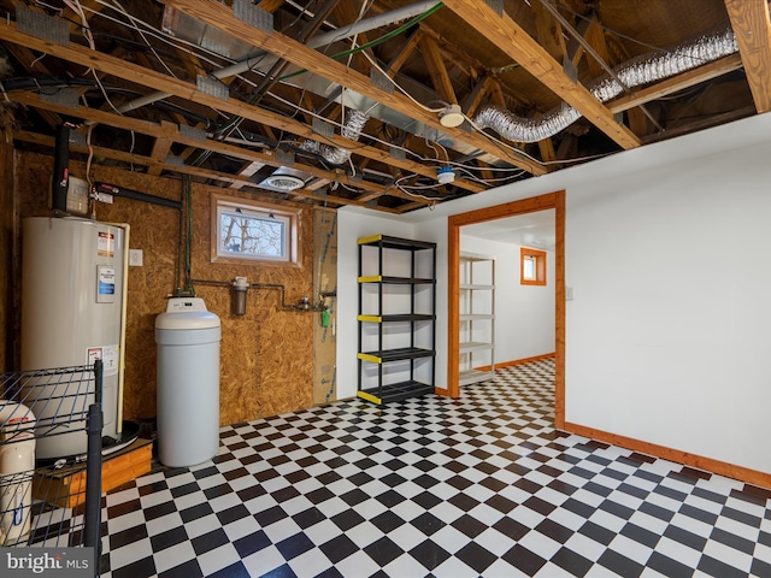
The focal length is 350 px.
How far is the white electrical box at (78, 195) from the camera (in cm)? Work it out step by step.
Opposite edges: (77, 177), (76, 215)
Physical size ≈ 26.6 cm
Apparent size = √((77 − 76)² + (215 − 177)²) = 38 px
Depth = focal length × physical size ÷ apparent size = 350 × 26.6 ÷ 38 = 245.0 cm
